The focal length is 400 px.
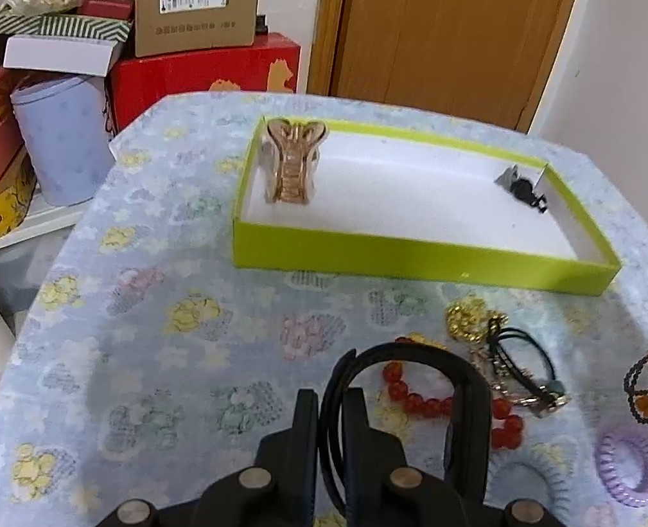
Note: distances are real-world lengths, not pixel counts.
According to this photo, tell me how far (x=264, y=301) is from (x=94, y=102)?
0.633 metres

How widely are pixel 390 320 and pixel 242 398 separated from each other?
0.092m

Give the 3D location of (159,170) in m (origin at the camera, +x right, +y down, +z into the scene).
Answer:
(-0.135, -0.078, 0.300)

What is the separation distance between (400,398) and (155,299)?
14.0 centimetres

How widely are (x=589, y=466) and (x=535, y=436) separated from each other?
0.041m

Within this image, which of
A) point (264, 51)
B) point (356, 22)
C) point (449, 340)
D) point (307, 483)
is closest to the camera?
point (307, 483)

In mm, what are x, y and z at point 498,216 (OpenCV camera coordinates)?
(146, -42, 310)

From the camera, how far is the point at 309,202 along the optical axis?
283 mm

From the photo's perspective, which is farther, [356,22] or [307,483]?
[356,22]

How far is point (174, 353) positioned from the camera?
0.596 feet

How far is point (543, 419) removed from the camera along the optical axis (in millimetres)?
176

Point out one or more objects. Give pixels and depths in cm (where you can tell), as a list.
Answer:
- small black clip (524, 190): 32.9 cm
- black headband (466, 403): 11.2 cm
- purple coil tie (627, 466)
- lime-green tray (416, 250): 22.2 cm

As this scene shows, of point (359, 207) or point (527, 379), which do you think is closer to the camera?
point (527, 379)

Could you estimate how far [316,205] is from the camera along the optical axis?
282mm

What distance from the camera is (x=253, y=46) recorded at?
73.1 centimetres

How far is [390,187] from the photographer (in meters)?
0.314

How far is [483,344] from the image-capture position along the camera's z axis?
0.685 ft

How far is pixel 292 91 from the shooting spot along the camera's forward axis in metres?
0.829
